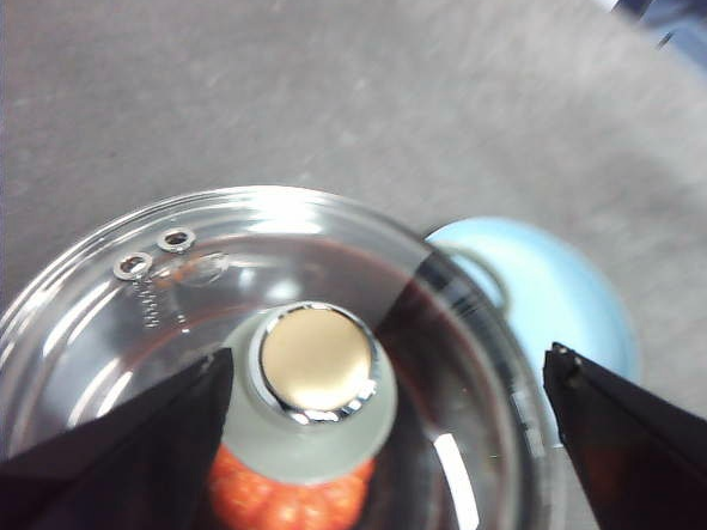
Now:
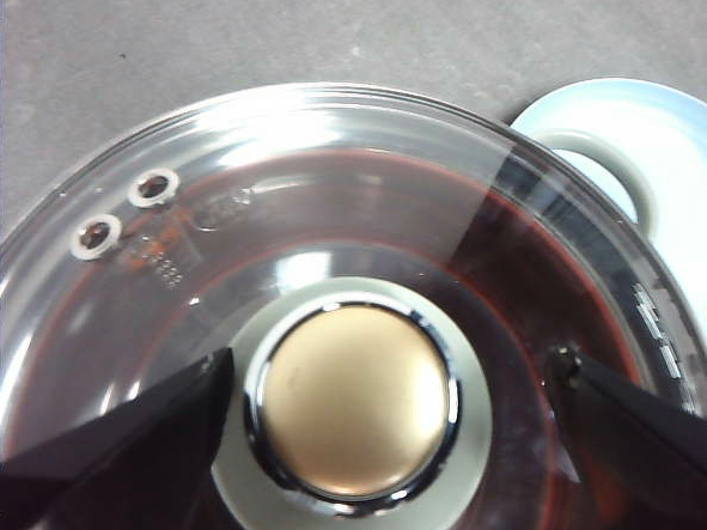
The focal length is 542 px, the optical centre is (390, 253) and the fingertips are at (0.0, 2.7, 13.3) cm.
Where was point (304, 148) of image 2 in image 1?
[278, 233]
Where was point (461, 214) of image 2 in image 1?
[387, 297]
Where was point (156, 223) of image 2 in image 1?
[171, 264]
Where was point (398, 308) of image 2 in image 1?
[346, 317]
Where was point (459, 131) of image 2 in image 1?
[393, 236]
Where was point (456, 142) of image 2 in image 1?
[390, 244]
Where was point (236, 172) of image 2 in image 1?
[230, 240]
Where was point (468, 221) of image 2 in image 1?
[392, 303]
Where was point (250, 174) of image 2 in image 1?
[239, 243]
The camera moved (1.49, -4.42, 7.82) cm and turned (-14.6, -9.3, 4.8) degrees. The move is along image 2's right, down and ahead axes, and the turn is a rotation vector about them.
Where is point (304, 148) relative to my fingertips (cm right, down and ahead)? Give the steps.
In image 1: (278, 233)
Lens distortion: small
With the camera's turn undone = (278, 233) rotated by (14.6, 9.3, -4.8) degrees = (358, 98)
Disparity in x = 358 − 304 = 54 px
Pixels from centre = 358 − 390 = -32 px
Depth = (focal length × move right − pixels from centre × move ahead) ÷ disparity = (542 × 1.49 − (-32) × 7.82) ÷ 54 = (807.58 − (-250.24)) ÷ 54 = 1057.82 ÷ 54 = 19.6 cm
Right of the camera = (x − centre x) × depth ÷ focal length = (304 − 390) × 19.6 ÷ 542 = -3.1 cm
Down from the camera = (y − centre y) × depth ÷ focal length = (148 − 253) × 19.6 ÷ 542 = -3.8 cm
From the fingertips = (right, down, depth) − fingertips = (-3.1, -3.8, 19.6) − (0.0, 2.7, 13.3) = (-3.1, -6.5, 6.3) cm
Would closing now pinch that exact spot? no
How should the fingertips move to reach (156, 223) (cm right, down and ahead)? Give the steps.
In image 1: (171, 264)
Lens distortion: small
With the camera's turn undone = (171, 264) rotated by (14.6, 9.3, -4.8) degrees = (260, 141)
Disparity in x = 260 − 156 = 104 px
Pixels from centre = 260 − 390 = -130 px
Depth = (focal length × move right − pixels from centre × move ahead) ÷ disparity = (542 × 1.49 − (-130) × 7.82) ÷ 104 = (807.58 − (-1016.6)) ÷ 104 = 1824.18 ÷ 104 = 17.5 cm
Right of the camera = (x − centre x) × depth ÷ focal length = (156 − 390) × 17.5 ÷ 542 = -7.6 cm
Down from the camera = (y − centre y) × depth ÷ focal length = (223 − 253) × 17.5 ÷ 542 = -1.0 cm
From the fingertips = (right, down, depth) − fingertips = (-7.6, -1.0, 17.5) − (0.0, 2.7, 13.3) = (-7.6, -3.7, 4.2) cm
Would closing now pinch that exact spot? no
